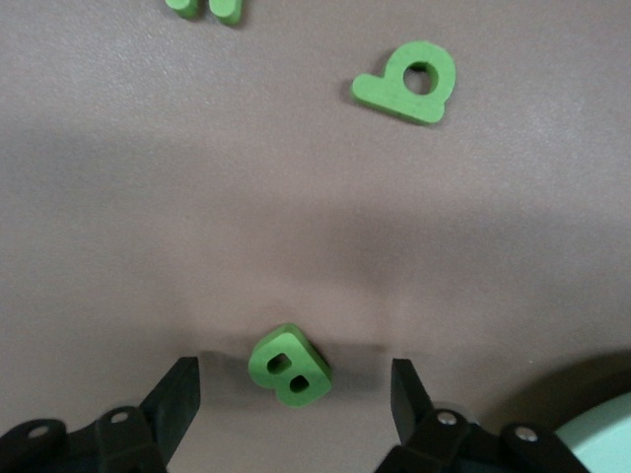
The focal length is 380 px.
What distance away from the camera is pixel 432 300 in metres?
0.152

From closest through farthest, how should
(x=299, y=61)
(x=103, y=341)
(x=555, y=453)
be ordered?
(x=555, y=453), (x=299, y=61), (x=103, y=341)

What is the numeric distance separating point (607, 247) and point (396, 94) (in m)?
0.104

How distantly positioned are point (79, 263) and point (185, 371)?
59 mm

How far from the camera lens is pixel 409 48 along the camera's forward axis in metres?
0.124

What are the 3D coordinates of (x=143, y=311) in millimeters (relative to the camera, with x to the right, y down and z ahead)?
(-70, 28, 152)

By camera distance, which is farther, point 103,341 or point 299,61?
point 103,341

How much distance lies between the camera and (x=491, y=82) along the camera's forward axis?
5.29 inches

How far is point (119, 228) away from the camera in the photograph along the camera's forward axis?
14.4cm

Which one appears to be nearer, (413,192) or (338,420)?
(413,192)

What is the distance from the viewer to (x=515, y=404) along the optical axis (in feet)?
0.536

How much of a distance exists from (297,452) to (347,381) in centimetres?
4.1

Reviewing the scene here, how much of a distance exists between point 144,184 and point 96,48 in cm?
4.8

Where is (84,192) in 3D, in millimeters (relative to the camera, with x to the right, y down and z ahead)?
(-87, -18, 141)

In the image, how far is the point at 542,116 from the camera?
0.137 meters

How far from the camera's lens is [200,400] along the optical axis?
0.161 m

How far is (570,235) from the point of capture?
0.483ft

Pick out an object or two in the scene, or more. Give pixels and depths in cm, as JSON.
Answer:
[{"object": "green letter", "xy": [288, 367], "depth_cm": 15.1}]
